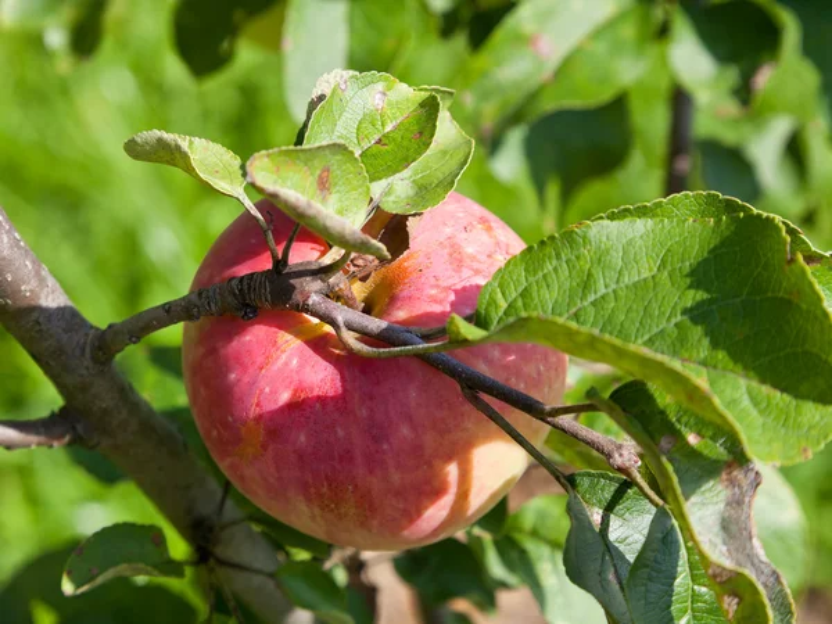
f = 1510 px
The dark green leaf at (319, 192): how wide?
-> 1.6 cm
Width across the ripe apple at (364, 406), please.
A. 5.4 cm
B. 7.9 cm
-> B. 7.9 cm
